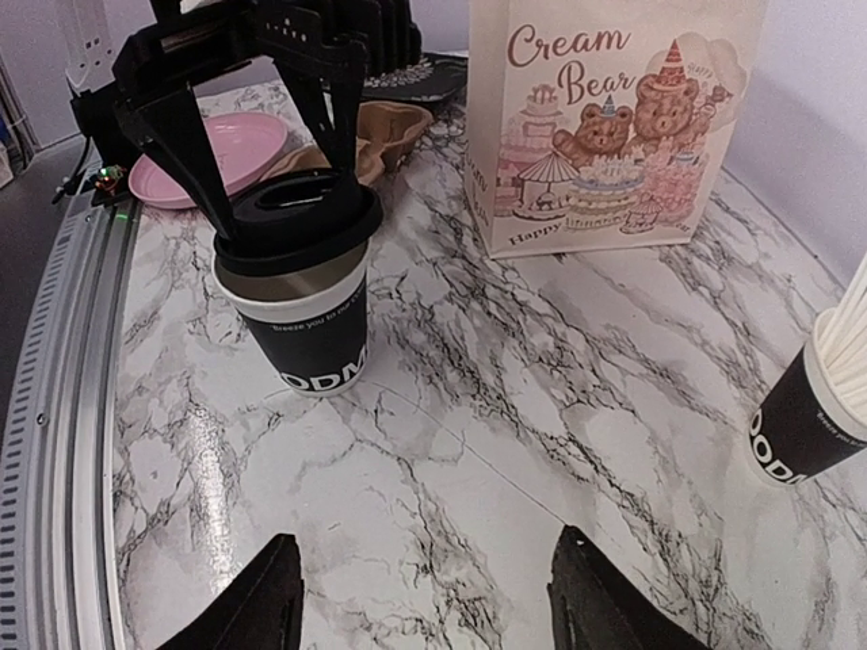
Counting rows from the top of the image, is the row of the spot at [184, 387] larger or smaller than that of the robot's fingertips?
Smaller
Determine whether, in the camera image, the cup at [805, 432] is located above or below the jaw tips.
Above
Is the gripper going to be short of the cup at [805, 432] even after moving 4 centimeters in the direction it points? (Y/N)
Y
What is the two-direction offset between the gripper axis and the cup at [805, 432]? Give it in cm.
Right 22.5 centimeters / down 6.1 centimeters
